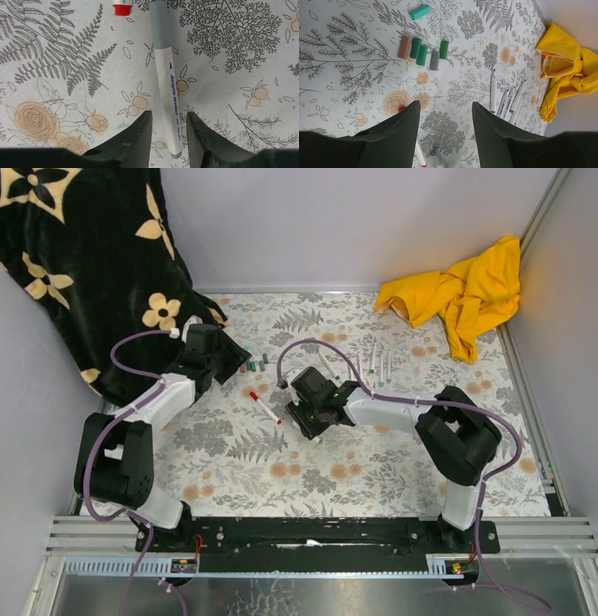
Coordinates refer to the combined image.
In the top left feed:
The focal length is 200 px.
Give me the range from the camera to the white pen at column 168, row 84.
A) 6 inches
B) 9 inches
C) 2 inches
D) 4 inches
A) 6 inches
